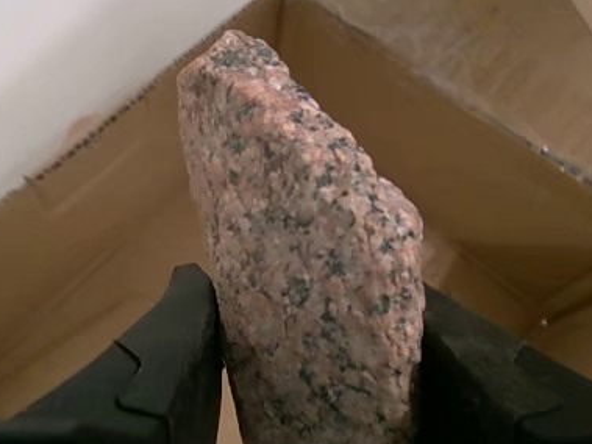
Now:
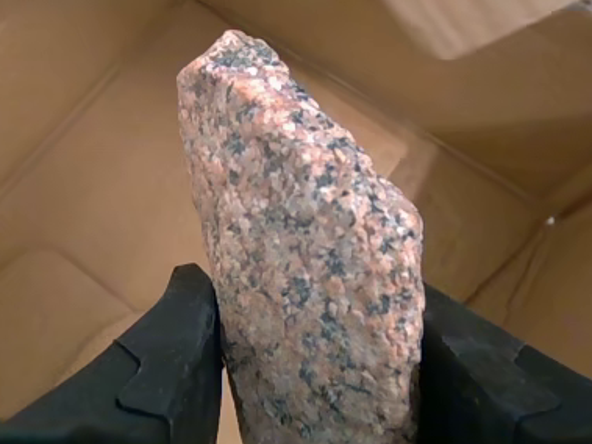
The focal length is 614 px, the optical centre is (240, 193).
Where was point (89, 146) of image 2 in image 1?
[184, 220]
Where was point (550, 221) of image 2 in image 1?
[543, 322]
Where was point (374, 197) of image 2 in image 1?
moved
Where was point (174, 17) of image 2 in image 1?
hidden
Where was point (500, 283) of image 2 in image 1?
hidden
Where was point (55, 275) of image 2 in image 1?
hidden
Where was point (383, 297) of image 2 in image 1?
moved
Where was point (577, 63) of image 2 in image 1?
[567, 211]
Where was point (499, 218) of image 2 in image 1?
[502, 315]
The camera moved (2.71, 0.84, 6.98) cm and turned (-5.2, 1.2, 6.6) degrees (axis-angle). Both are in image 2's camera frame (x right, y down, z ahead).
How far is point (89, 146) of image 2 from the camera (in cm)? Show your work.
Match in image 1: (184, 220)
Lens distortion: small
With the camera's turn undone = (184, 220) rotated by (5.2, -1.2, -6.6) degrees = (171, 171)
Disparity in x = 171 − 89 = 82 px
Pixels from centre = 171 − 240 = -69 px
Depth = (focal length × move right − pixels from centre × move ahead) ÷ disparity = (614 × 2.71 − (-69) × 6.98) ÷ 82 = (1663.94 − (-481.62)) ÷ 82 = 2145.56 ÷ 82 = 26.2 cm
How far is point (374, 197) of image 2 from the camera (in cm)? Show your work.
Match in image 1: it moved, so can't triangulate
Depth by eye ≈ 7.9 cm
